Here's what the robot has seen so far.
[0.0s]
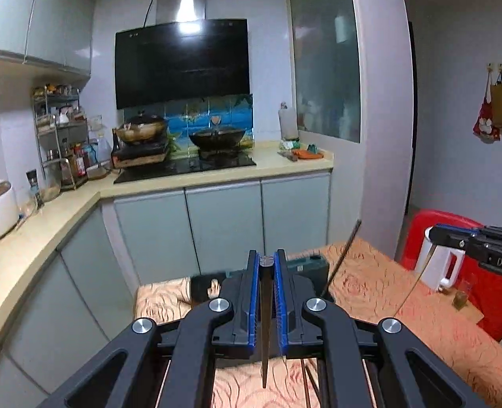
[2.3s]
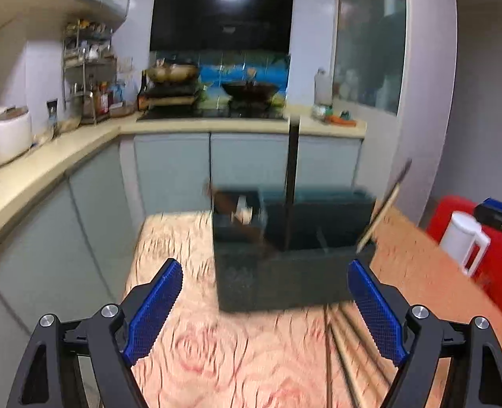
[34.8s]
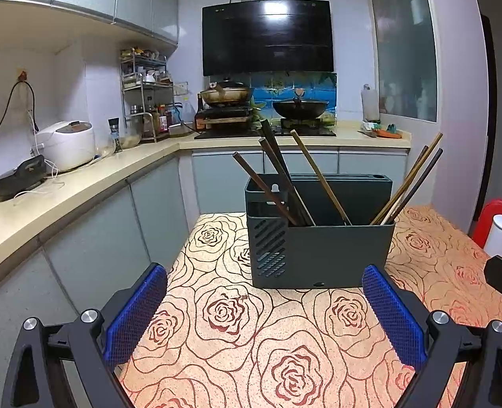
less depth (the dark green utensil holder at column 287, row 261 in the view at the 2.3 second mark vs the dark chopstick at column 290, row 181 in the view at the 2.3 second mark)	the dark chopstick
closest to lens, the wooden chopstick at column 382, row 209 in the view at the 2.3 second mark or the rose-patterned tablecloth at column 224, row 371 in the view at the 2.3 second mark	the rose-patterned tablecloth
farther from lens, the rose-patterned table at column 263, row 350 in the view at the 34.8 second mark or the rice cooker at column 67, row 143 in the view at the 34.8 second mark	the rice cooker
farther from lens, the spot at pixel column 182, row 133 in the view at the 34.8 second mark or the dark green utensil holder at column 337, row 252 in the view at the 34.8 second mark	the spot at pixel column 182, row 133 in the view at the 34.8 second mark
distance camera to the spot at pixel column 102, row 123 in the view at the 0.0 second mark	136.7 centimetres
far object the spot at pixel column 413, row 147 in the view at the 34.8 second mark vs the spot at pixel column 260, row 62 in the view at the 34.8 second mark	the spot at pixel column 260, row 62 in the view at the 34.8 second mark
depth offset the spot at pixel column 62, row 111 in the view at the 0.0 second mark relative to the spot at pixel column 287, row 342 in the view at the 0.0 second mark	94.4 centimetres
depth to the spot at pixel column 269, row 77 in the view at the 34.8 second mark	149.6 centimetres
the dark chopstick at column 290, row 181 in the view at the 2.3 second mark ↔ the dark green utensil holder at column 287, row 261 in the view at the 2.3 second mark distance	10.0 centimetres
